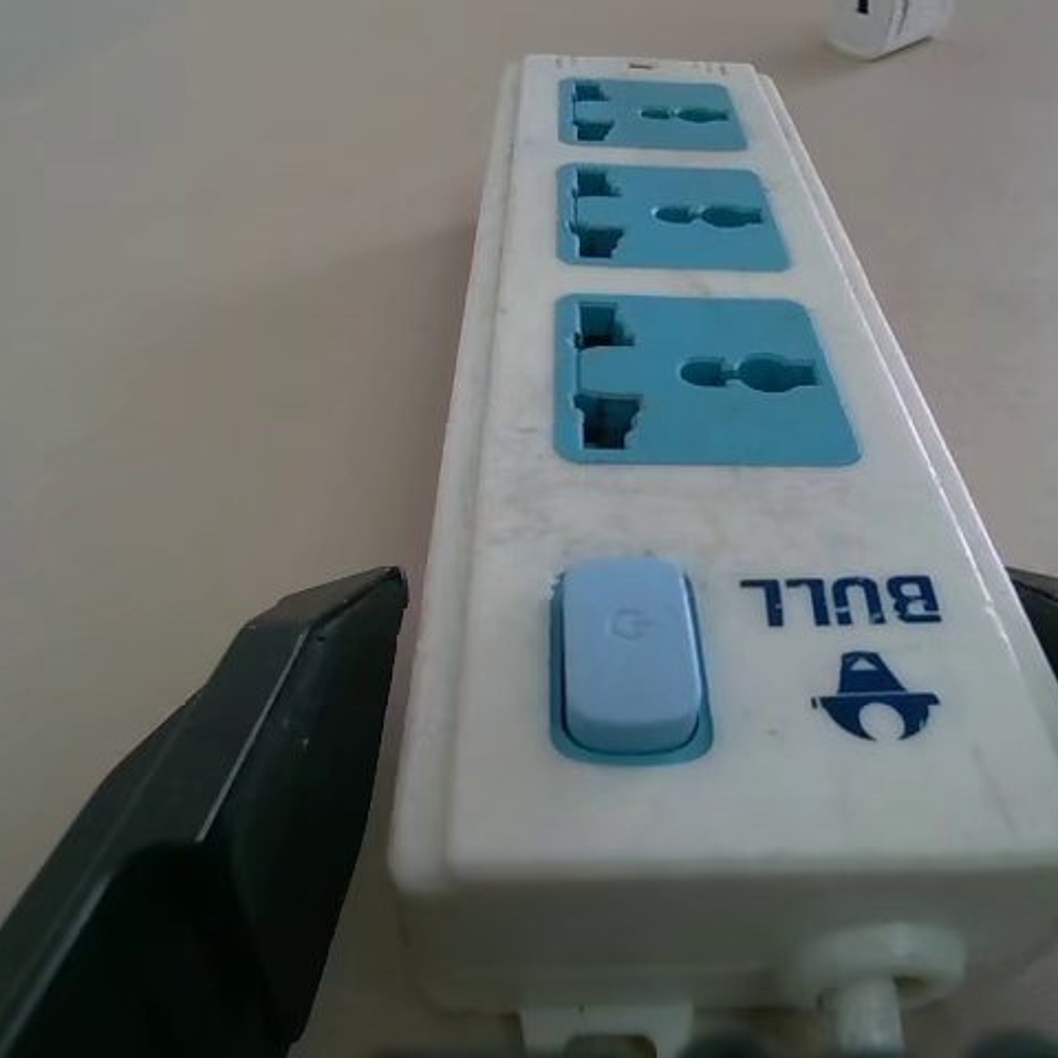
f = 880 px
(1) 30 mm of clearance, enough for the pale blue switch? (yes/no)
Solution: Yes.
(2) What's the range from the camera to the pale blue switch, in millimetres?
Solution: Approximately 70 mm.
